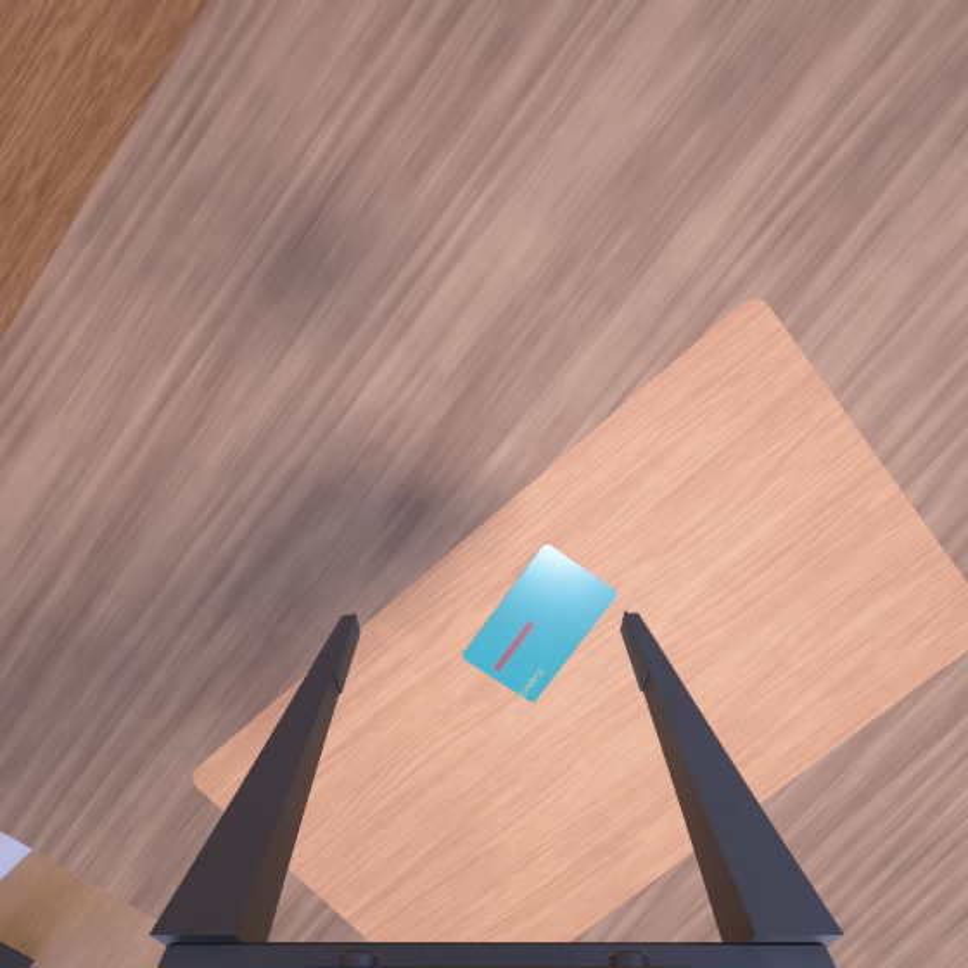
If I want the fingers aimed exactly at the card, how do I shift them without going forward in centimetres? 3.1 right, 9.7 down
can u tell if the point at x=256, y=673 is left or right of gripper left
Where does the point at x=932, y=151 sit, left or right, with respect to the gripper? right
